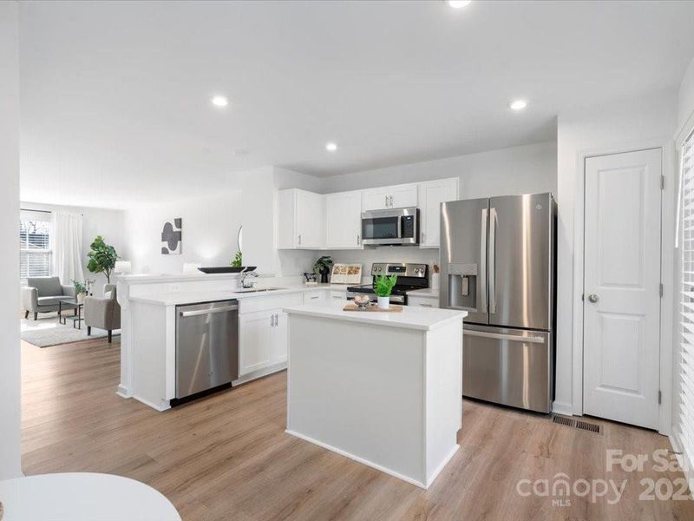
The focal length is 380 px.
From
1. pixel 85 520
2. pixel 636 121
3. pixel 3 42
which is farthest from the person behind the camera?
pixel 636 121

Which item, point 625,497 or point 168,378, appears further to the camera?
point 168,378

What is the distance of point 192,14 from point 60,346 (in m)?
5.10

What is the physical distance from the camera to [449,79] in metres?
2.46

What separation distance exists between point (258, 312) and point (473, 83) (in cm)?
273

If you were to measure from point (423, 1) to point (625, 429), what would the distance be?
10.1 feet

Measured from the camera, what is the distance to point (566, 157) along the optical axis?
2974 millimetres

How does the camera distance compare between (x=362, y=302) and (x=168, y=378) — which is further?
(x=168, y=378)

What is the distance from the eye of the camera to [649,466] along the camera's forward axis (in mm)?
2260

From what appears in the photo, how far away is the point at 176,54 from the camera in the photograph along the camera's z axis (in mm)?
2142

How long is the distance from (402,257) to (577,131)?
227 cm

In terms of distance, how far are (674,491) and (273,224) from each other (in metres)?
4.14

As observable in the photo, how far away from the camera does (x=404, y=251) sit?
468 centimetres

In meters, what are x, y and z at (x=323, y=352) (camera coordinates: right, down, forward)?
(-0.15, 0.59, 2.39)

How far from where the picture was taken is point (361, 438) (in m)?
2.26

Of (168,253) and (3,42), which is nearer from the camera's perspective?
(3,42)

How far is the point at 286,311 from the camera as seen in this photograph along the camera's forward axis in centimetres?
253

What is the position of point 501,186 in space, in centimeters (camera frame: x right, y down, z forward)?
(164, -78, 401)

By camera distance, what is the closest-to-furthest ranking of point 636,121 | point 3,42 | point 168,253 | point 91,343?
1. point 3,42
2. point 636,121
3. point 91,343
4. point 168,253

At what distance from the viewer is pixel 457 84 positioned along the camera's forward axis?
253 cm

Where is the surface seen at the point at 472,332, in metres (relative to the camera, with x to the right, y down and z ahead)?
(1.07, 0.61, 3.25)

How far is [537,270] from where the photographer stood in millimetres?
2973

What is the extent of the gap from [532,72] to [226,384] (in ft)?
11.5
